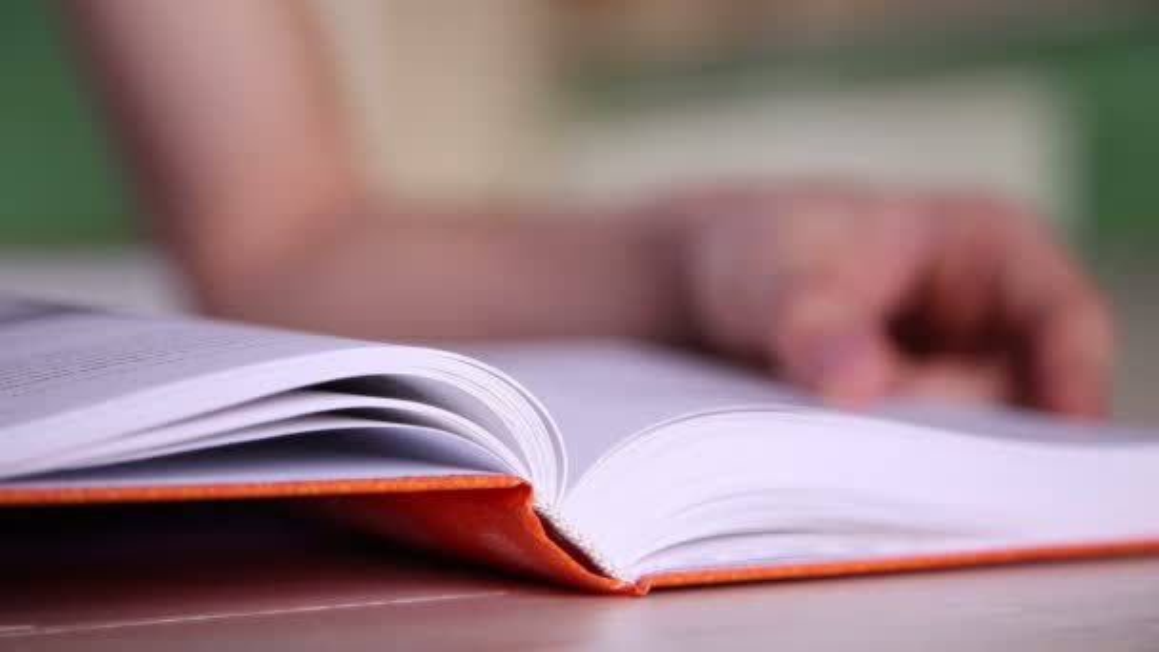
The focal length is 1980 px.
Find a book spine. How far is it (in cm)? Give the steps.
Position in the image: (578, 544)
Edges: (536, 508), (631, 582)
Size in the image = √((631 − 536)² + (582 − 508)²) = 120 px
Physical size ≈ 2.5 cm
Distance from the camera = focal length × physical size ÷ size in the image = 1980 × 2.5 ÷ 120 = 41.2 cm
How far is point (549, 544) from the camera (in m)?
0.41
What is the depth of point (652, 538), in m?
0.42
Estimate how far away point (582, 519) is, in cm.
41.0
